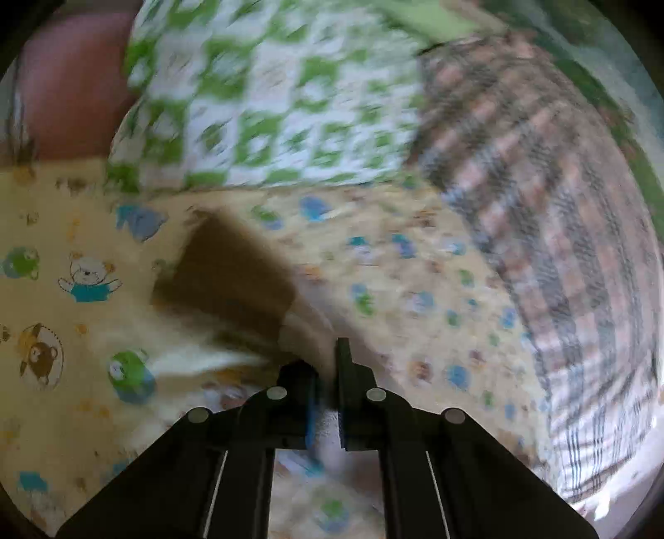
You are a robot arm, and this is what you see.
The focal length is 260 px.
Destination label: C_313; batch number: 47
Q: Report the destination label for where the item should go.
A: The destination label is C_313.
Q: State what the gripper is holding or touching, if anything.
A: The gripper's jaws are pinching a piece of brown and beige fabric.
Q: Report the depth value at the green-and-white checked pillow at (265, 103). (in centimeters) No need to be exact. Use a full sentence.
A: From the lens, the green-and-white checked pillow at (265, 103) is about 14 cm away.
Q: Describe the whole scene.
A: A black two-jawed gripper reaches in from the bottom over a yellowish fabric surface printed with cartoon animals, with a brown and beige cloth at its tips. A green-and-white patterned pillow lies at the top, and a plaid pillow or cushion is on the right. Part of a reddish-brown object is visible in the upper left corner.
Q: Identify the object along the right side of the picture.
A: It is a plaid pillow or cushion in pinkish, grey and white tones.
